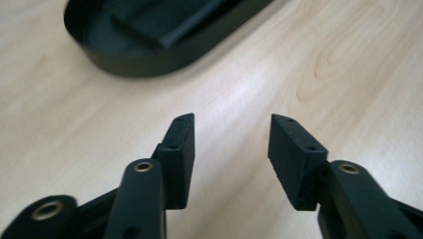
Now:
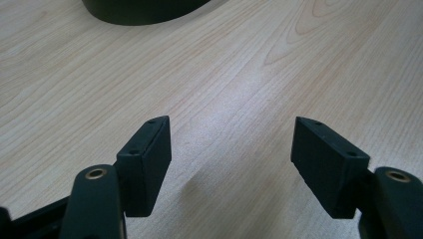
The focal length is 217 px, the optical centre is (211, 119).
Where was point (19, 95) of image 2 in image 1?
[23, 160]
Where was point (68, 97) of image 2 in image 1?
[71, 165]
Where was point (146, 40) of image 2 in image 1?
[146, 97]
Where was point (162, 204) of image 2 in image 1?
out of view
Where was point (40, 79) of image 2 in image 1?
[43, 141]
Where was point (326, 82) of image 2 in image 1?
hidden
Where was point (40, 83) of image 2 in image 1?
[43, 146]
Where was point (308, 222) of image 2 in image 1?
out of view
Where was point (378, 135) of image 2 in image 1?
hidden
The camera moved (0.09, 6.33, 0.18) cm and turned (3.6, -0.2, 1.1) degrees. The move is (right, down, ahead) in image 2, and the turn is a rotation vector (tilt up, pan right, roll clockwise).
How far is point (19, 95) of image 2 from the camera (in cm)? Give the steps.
Same point in image 1: (23, 160)
Lens distortion: small
With the camera's turn undone = (23, 160) rotated by (-3.6, 0.2, -1.1) degrees = (23, 178)
Shift in y = 178 − 95 = 83 px
Pixels from centre = 178 − 119 = 59 px
Depth = (focal length × move down − pixels from centre × move ahead) / shift = (217 × 6.33 − 59 × 0.18) / 83 = (1373.61 − 10.62) / 83 = 1362.99 / 83 = 16.4 cm
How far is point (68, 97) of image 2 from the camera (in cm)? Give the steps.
Same point in image 1: (71, 165)
Lens distortion: small
With the camera's turn undone = (71, 165) rotated by (-3.6, 0.2, -1.1) degrees = (71, 182)
Shift in y = 182 − 97 = 85 px
Pixels from centre = 182 − 119 = 63 px
Depth = (focal length × move down − pixels from centre × move ahead) / shift = (217 × 6.33 − 63 × 0.18) / 85 = (1373.61 − 11.34) / 85 = 1362.27 / 85 = 16.0 cm
